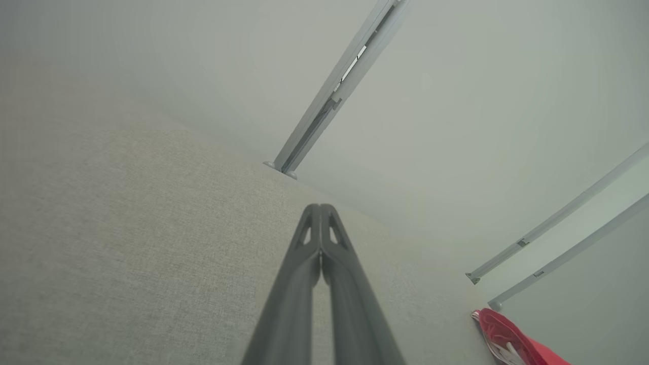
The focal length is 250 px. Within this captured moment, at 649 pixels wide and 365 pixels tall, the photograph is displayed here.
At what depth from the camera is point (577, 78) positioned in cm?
70.1

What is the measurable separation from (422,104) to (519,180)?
510 millimetres

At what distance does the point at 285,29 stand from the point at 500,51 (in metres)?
0.574

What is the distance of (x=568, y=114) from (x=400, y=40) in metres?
0.619

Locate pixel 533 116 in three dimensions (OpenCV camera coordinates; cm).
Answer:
(65.2, -23.7, 75.7)

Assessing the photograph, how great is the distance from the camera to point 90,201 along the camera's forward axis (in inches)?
8.02

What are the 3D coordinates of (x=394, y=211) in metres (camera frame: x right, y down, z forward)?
(0.255, 0.073, 0.921)

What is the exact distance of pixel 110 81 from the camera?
0.597m

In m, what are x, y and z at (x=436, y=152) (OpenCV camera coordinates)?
(0.360, -0.128, 0.801)

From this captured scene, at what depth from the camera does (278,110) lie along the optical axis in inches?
26.81

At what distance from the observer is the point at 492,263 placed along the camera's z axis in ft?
3.672

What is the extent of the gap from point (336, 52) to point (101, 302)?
648 mm

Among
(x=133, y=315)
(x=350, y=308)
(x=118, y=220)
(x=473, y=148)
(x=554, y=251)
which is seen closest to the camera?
(x=350, y=308)

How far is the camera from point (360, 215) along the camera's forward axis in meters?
0.534

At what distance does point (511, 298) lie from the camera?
1019mm

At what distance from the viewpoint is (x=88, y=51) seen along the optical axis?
557 mm

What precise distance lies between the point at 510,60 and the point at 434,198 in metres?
0.470

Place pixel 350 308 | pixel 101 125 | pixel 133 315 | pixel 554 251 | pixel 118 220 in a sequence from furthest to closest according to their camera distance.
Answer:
pixel 554 251 → pixel 101 125 → pixel 118 220 → pixel 133 315 → pixel 350 308

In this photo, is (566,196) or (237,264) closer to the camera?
(237,264)

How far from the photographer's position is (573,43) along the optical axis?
64.7 centimetres

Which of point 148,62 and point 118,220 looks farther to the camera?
point 148,62

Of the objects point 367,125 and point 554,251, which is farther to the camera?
point 554,251

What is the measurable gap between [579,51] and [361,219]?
806 millimetres
